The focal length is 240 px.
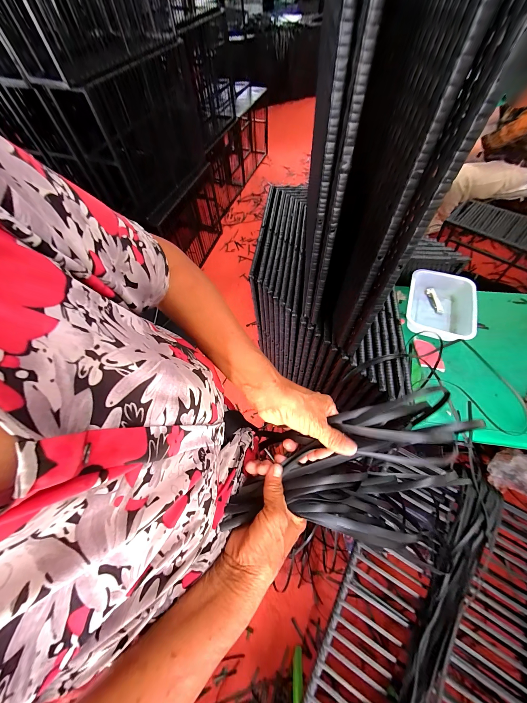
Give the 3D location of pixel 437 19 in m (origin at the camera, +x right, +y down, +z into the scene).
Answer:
(0.191, -0.364, 0.267)

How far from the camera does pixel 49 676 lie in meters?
0.15

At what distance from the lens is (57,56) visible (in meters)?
0.80

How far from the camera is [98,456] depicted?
0.472ft

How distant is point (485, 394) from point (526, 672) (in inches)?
23.44

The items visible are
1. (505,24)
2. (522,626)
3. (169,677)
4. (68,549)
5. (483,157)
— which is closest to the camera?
(68,549)

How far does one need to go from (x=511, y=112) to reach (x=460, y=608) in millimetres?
2435

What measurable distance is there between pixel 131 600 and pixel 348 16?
627 millimetres

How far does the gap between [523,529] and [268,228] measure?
47.07 inches

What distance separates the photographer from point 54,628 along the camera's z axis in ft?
0.49

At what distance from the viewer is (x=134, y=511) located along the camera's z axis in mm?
169

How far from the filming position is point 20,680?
0.14 metres

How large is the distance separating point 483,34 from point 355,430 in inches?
15.73

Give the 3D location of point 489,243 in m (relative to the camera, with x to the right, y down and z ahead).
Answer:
(1.589, -0.760, 1.707)

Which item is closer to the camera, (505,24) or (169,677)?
(169,677)

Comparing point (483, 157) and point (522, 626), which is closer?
point (522, 626)

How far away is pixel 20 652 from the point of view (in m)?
0.14

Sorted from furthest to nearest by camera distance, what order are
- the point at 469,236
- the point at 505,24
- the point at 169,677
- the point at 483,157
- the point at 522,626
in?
1. the point at 469,236
2. the point at 483,157
3. the point at 522,626
4. the point at 505,24
5. the point at 169,677

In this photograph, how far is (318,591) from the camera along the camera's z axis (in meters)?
0.89

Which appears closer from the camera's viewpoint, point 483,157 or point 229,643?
point 229,643

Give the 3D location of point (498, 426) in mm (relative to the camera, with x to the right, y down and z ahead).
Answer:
(670, 213, 691)

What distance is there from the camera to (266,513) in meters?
0.26

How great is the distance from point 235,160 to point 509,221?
224.1cm
